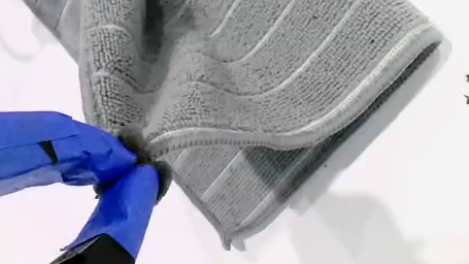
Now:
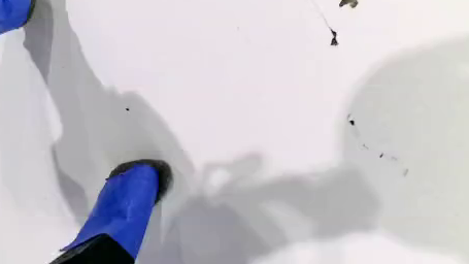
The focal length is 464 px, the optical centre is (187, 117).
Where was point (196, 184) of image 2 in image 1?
[371, 224]
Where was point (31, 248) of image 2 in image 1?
out of view
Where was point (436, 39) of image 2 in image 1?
out of view
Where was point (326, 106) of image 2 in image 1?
[462, 153]
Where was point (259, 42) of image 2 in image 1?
[403, 117]
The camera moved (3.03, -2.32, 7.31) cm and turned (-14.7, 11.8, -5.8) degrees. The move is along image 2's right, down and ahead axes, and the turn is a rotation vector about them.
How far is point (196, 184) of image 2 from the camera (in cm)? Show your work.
Same point in image 1: (371, 224)
Lens distortion: small
Corrected for the turn = (371, 224) rotated by (14.7, -11.8, 5.8) degrees = (259, 112)
Parallax in y = 112 − 184 = -72 px
Pixels from centre = 112 − 117 = -5 px
Depth = (focal length × move down − pixels from centre × move ahead) ÷ parallax = (464 × (-2.32) − (-5) × 7.31) ÷ (-72) = (-1076.48 − (-36.55)) ÷ (-72) = -1039.93 ÷ (-72) = 14.4 cm
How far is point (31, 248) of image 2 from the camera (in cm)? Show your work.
Same point in image 1: out of view, so can't triangulate
Depth by eye ≈ 18.2 cm
